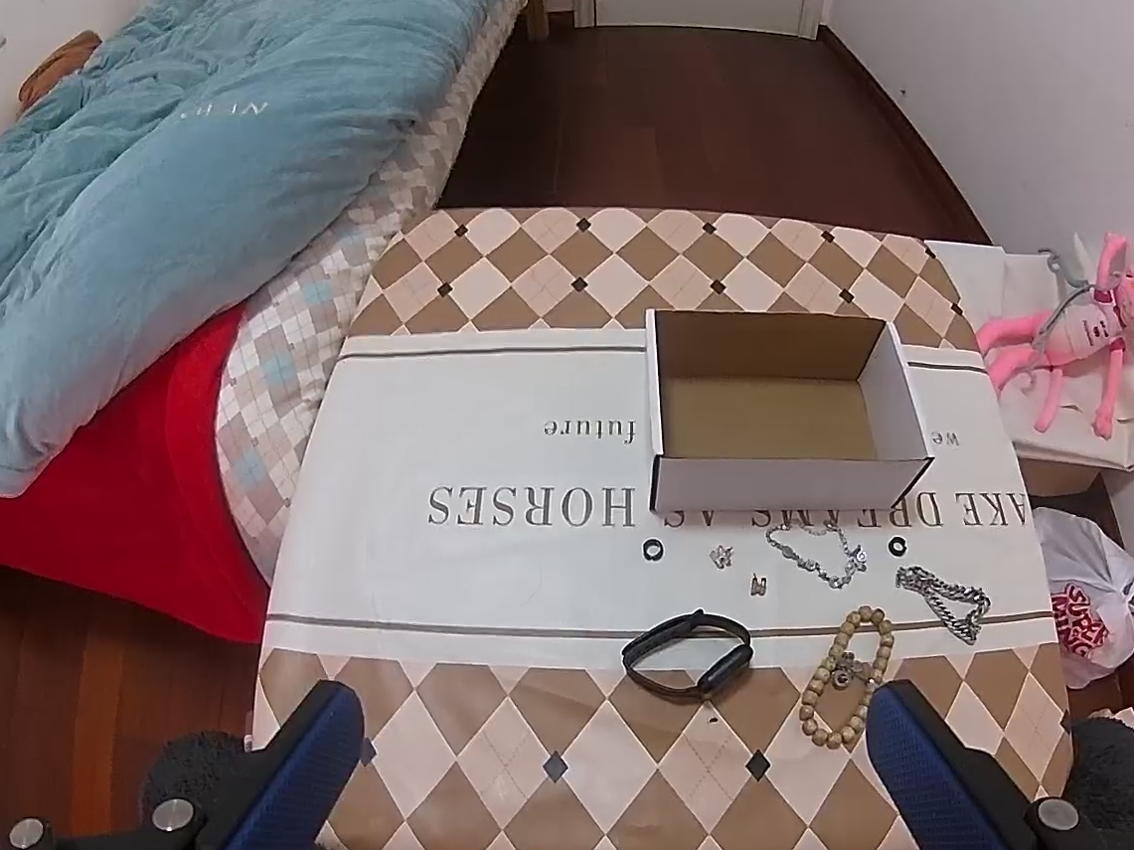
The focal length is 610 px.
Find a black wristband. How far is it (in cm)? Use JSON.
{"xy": [698, 622], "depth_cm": 36.5}
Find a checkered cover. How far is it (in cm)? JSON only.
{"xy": [295, 322], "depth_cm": 46.4}
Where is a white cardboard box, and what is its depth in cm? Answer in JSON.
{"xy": [769, 408], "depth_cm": 44.8}
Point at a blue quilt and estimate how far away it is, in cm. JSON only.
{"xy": [168, 178], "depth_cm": 36.3}
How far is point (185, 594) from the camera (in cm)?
54.2
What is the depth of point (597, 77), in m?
1.564
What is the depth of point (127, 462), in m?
0.403
